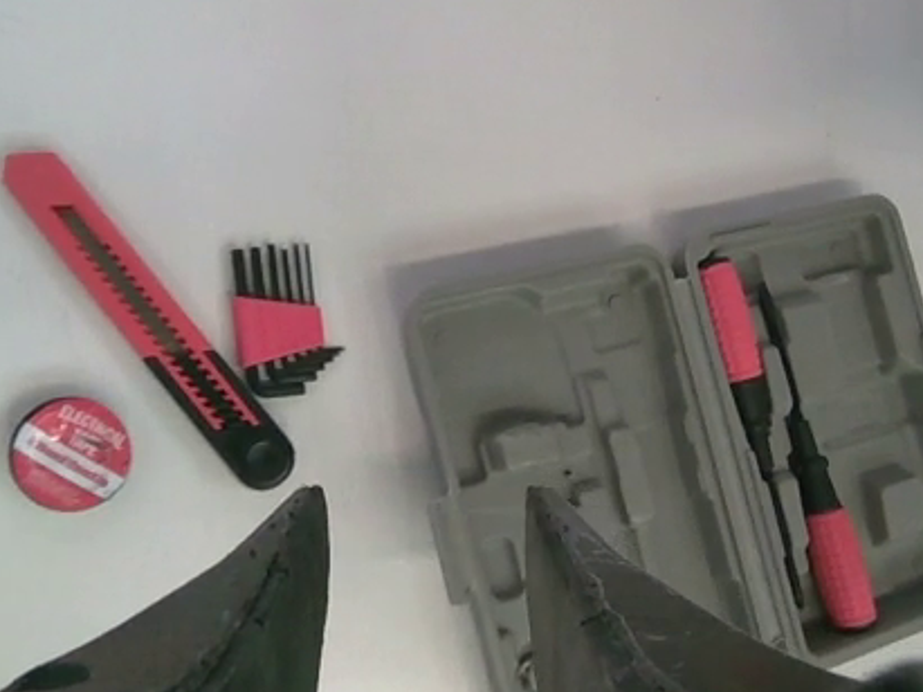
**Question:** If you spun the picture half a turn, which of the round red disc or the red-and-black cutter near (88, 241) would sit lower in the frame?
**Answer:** The red-and-black cutter.

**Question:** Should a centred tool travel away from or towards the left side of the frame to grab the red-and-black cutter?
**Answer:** Towards.

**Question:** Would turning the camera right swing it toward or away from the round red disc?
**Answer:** Away from.

